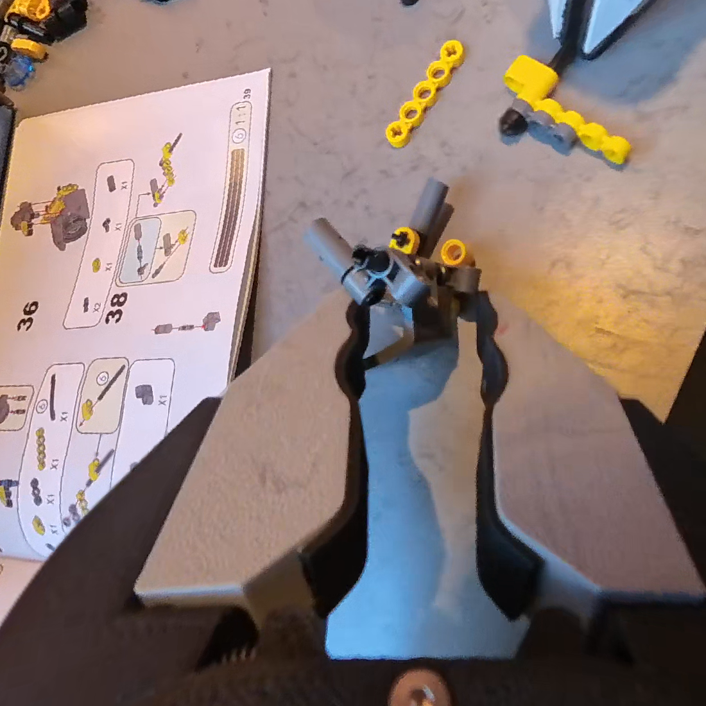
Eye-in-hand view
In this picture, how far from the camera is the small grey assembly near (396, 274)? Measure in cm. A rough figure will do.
Roughly 12 centimetres.
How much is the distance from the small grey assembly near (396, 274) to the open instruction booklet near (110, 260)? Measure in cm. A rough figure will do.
Roughly 14 centimetres.
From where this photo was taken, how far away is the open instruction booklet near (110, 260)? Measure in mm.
Roughly 214 millimetres.
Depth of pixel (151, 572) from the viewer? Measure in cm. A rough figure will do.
Roughly 7 centimetres.
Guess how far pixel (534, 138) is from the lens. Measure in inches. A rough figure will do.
Roughly 6 inches.
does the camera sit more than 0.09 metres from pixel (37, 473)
Yes.
